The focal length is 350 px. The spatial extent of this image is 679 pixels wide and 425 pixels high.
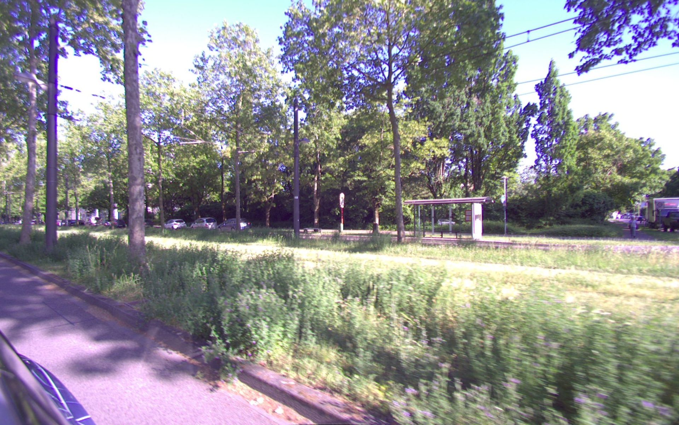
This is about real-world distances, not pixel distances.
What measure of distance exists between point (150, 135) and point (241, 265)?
26.5 metres

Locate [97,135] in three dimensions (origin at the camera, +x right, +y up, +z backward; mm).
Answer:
(-27135, 8437, -40336)

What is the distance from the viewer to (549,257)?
10400mm

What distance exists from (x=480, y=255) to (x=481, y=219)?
12.5 metres

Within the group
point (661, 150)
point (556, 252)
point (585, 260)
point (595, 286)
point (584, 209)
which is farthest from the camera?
point (661, 150)

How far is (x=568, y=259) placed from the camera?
33.2 feet

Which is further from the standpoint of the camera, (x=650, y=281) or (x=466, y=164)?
(x=466, y=164)

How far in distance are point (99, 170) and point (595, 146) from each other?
55757 millimetres

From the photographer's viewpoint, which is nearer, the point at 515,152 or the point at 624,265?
the point at 624,265

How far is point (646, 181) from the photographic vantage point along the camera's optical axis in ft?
110

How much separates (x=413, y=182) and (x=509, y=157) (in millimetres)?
9511

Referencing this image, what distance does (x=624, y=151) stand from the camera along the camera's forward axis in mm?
33960

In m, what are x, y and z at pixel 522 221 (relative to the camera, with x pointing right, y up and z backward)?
(17.41, -0.88, -32.70)

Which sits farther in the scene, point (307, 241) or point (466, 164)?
point (466, 164)

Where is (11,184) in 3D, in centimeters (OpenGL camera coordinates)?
(-6695, 537, -7316)

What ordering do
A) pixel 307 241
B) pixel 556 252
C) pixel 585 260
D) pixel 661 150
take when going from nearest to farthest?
pixel 585 260
pixel 556 252
pixel 307 241
pixel 661 150

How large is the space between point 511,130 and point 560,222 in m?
9.11

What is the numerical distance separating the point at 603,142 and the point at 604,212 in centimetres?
622

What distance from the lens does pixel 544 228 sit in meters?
30.1

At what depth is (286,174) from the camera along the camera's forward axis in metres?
46.5

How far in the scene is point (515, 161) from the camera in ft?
105

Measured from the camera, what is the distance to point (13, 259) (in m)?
12.5

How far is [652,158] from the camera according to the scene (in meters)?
35.7
